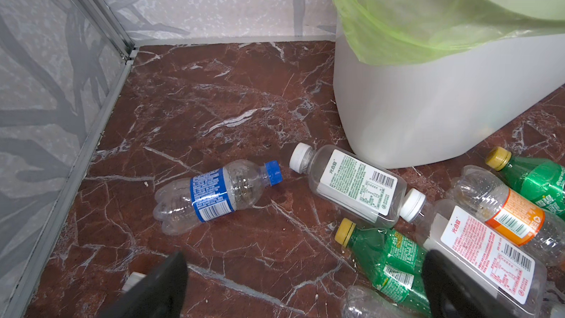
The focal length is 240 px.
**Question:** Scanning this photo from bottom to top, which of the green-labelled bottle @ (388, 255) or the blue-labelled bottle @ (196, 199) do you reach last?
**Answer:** the blue-labelled bottle

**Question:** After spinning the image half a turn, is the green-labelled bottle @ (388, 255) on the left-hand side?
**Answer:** yes

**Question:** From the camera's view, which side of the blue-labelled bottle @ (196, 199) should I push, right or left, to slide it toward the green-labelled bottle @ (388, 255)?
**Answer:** left

